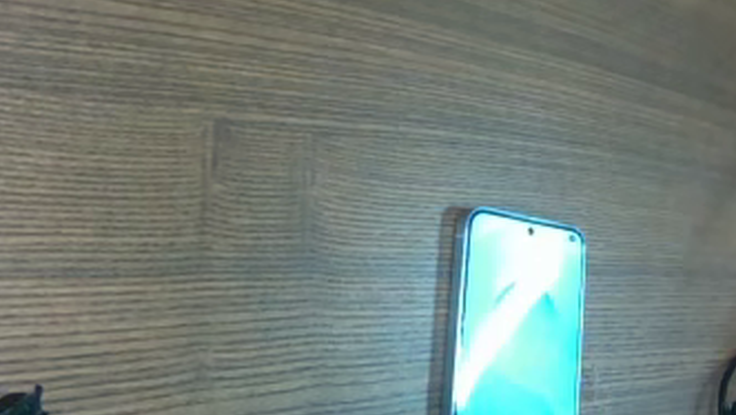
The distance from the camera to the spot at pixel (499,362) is two hundred eighty-one millimetres.
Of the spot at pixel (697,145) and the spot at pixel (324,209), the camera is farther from the spot at pixel (697,145).
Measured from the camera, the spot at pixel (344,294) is two hundred fifty-three millimetres away.
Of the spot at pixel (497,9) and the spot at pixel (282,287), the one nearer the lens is the spot at pixel (282,287).
